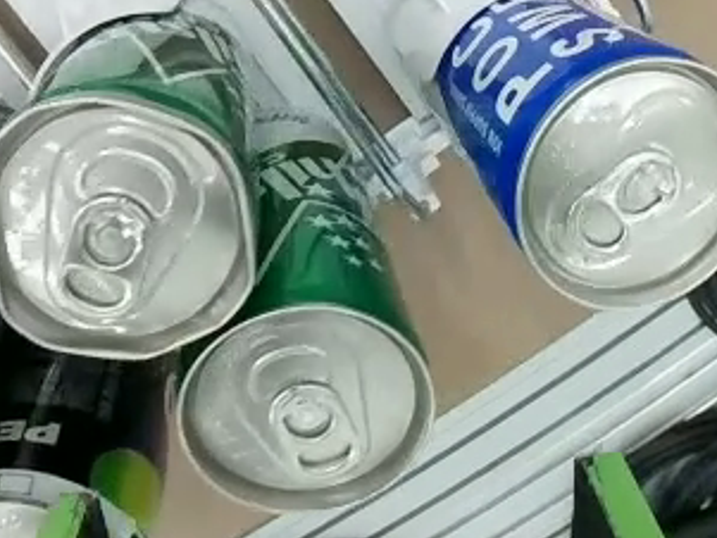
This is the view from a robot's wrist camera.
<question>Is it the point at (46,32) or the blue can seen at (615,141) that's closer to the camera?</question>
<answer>the blue can seen at (615,141)</answer>
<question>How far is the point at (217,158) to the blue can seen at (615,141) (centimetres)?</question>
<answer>around 7.1 cm</answer>
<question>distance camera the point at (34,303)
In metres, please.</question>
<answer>around 0.150 m</answer>
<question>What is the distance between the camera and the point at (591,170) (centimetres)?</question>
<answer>around 15.3 cm</answer>
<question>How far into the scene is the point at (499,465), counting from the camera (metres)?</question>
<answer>around 0.556 m</answer>
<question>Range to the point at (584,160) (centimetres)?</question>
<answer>around 15.2 cm</answer>
